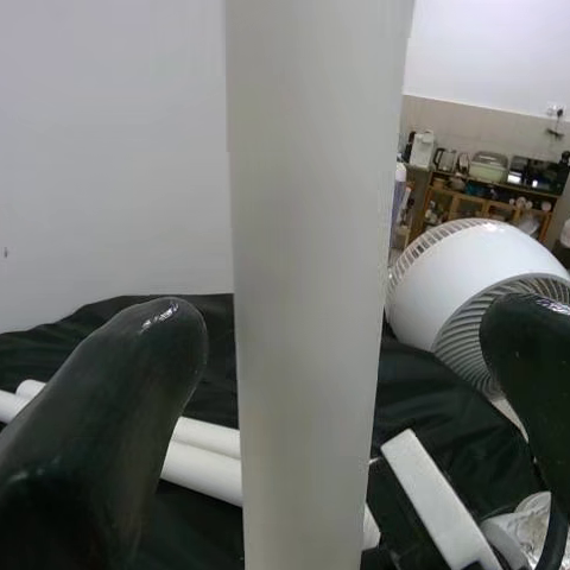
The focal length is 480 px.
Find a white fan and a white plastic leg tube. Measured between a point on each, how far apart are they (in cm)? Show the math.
White fan: at (461, 272), depth ≈ 69.4 cm
White plastic leg tube: at (316, 68), depth ≈ 7.7 cm
Gap across the image ≈ 22.3 cm
Depth gap = 69.4 - 7.7 = 61.7 cm
Straight-line distance = sqrt(gap across the image^2 + depth gap^2) = sqrt(22.3^2 + 61.7^2) = 65.6 cm
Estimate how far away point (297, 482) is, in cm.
10.6
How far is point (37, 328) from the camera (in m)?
0.634
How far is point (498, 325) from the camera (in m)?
0.097
